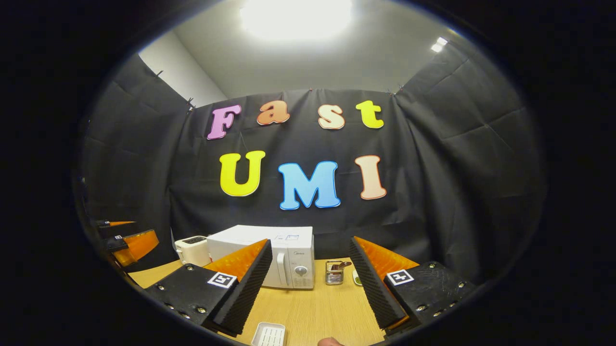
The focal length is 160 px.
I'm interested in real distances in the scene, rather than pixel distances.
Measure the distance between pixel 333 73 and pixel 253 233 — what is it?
252.6 centimetres

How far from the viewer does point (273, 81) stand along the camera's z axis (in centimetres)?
204.3

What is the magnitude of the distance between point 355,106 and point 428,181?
76.6 centimetres

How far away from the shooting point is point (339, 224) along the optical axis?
81.0cm

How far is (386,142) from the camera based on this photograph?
0.905m

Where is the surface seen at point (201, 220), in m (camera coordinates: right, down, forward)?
(-0.713, 0.330, 0.803)

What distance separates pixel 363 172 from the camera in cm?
87.2

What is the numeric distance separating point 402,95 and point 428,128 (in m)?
0.423

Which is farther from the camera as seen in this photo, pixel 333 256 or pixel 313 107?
pixel 313 107

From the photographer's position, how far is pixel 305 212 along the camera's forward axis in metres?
0.828

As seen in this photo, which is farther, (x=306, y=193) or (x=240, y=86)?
(x=240, y=86)

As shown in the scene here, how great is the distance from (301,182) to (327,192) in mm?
164

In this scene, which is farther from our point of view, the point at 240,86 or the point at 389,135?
the point at 240,86

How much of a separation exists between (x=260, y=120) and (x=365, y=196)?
87.5 cm

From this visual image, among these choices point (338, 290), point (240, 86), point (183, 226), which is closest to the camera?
point (338, 290)

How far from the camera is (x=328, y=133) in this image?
93.7 cm

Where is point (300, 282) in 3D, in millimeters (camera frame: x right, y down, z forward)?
(-33, 417, 417)

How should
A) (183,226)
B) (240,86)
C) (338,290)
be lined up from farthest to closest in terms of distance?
(240,86), (183,226), (338,290)

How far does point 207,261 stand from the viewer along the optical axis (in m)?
0.516

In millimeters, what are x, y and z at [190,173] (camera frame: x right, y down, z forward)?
(-835, -25, 853)

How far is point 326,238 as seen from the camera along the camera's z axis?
79.1cm

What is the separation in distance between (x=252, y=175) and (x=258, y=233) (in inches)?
16.31

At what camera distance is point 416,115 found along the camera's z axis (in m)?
0.774
